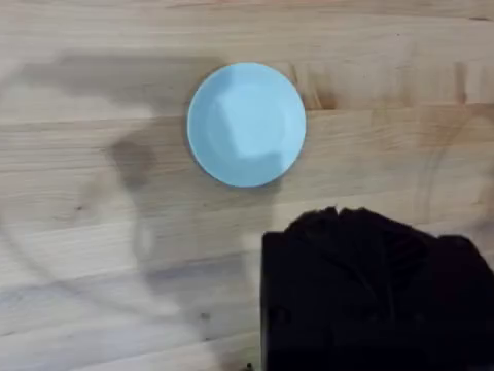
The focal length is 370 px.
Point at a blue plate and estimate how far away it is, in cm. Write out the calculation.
Pixel: (247, 112)
Edge pixels: (246, 63), (246, 187)
Apparent span = 187 − 63 = 124 px
True span ≈ 11.4 cm
Distance from the camera = focal length × true span / apparent span = 370 × 11.4 / 124 = 34.0 cm
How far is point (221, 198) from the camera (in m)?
0.366
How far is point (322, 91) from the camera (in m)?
0.375
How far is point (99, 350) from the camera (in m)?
0.358
